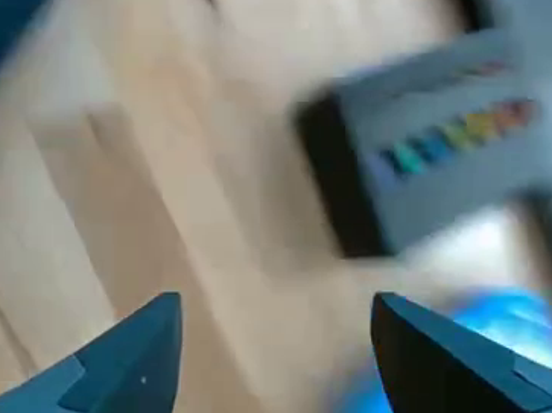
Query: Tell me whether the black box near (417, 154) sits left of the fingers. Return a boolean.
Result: false
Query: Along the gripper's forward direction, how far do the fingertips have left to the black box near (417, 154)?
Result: around 172 millimetres
